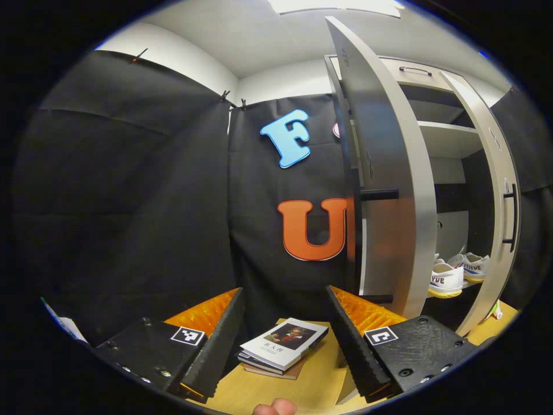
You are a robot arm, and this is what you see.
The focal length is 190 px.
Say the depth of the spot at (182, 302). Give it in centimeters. about 53.4 cm
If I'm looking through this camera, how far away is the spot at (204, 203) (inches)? about 27.6 in
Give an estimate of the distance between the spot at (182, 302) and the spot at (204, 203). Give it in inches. about 17.9 in
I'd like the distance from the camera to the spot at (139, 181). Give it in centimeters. about 47.8 cm
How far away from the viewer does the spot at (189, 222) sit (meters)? about 0.638 m
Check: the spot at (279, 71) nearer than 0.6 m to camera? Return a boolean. false
